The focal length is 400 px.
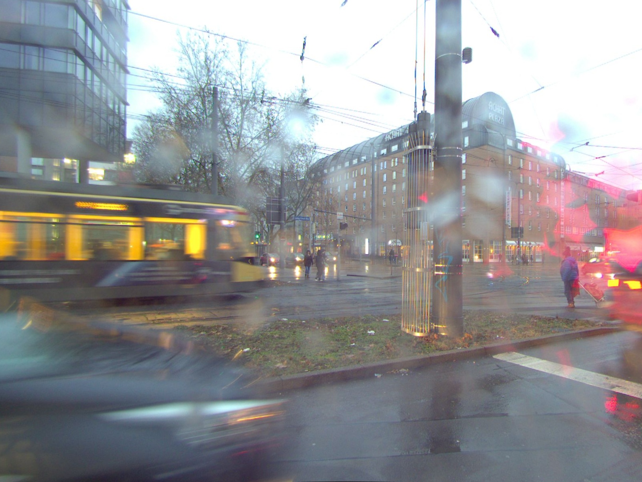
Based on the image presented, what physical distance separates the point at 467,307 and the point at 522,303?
8.23 feet

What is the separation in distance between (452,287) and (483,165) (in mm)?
65474

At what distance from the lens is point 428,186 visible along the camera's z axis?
19.7 feet

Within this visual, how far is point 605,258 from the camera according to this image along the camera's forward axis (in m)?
5.92

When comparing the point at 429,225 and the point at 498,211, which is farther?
the point at 498,211

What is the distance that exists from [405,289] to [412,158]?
197 cm

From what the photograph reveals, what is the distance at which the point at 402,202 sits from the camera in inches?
250

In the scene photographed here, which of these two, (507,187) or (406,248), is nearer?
(406,248)

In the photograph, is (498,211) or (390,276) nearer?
(390,276)

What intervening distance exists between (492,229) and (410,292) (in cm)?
6644

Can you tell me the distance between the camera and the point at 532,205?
7477 cm

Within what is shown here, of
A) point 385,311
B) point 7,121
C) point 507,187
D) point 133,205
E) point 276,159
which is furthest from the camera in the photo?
point 507,187

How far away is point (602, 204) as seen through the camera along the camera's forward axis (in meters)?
6.26

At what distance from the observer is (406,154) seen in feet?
20.3

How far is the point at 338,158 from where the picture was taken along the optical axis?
20953 mm

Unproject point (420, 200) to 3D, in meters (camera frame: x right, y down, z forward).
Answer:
(1.54, -0.59, 5.98)

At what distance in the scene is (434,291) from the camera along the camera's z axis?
20.1 ft

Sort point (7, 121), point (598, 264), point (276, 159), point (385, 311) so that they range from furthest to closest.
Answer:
point (276, 159)
point (7, 121)
point (385, 311)
point (598, 264)

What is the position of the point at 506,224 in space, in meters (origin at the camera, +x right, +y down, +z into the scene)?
(33.44, -2.89, 68.85)

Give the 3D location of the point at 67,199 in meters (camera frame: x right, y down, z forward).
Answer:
(-6.58, -1.04, 10.83)

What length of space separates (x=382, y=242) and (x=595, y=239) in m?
3.46

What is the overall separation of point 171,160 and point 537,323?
113ft

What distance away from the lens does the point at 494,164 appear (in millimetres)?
66493
